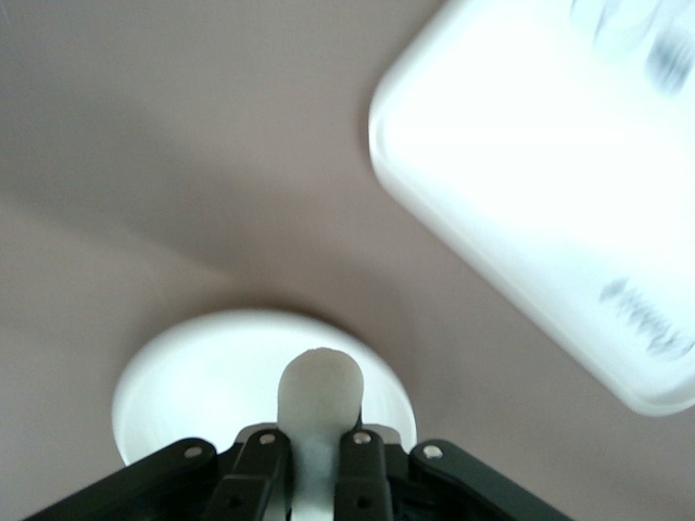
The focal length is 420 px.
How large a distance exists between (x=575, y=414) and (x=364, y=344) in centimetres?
17.1

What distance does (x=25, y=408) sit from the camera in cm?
28.9

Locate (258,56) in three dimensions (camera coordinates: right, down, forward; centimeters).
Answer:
(-4.5, -10.3, 20.7)

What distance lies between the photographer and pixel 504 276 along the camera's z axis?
253 millimetres

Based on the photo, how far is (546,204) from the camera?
23.4cm

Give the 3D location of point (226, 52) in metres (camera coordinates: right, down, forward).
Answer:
(-0.061, -0.105, 0.206)

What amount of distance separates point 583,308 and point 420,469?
0.207 metres

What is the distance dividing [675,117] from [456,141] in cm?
11.4

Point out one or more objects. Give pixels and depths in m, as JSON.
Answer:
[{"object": "off-white bun", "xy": [319, 389], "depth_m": 0.124}, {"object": "tray", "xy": [521, 195], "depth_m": 0.232}, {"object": "round cream plate", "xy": [174, 380], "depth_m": 0.273}]

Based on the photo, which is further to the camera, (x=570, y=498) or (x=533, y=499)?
(x=570, y=498)

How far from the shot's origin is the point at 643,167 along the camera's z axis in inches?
8.95

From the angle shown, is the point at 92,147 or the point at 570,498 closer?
the point at 92,147

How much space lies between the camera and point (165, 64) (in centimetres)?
20.7

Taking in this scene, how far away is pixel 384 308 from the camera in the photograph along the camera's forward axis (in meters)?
0.268

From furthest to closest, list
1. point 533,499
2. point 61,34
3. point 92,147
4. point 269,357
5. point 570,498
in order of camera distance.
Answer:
point 570,498, point 269,357, point 92,147, point 61,34, point 533,499

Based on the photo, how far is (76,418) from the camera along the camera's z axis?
11.60 inches

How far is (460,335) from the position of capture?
27.8 centimetres

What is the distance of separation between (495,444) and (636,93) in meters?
0.251
